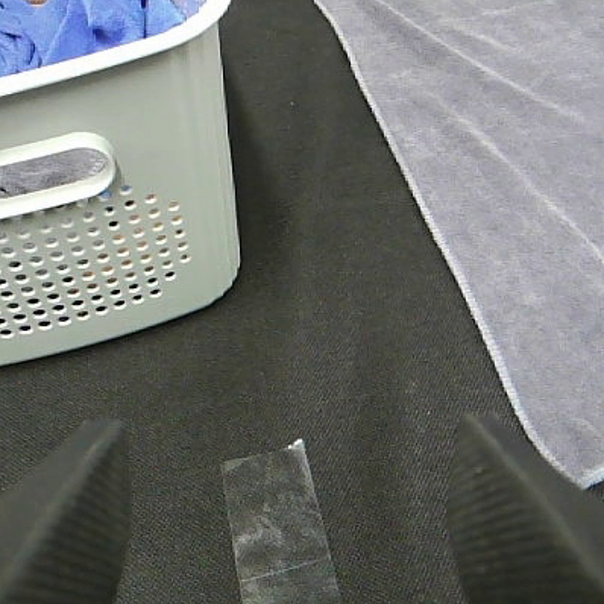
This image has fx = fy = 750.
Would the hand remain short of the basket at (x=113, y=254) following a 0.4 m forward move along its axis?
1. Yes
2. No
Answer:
2
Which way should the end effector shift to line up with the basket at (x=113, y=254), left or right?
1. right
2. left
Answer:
2
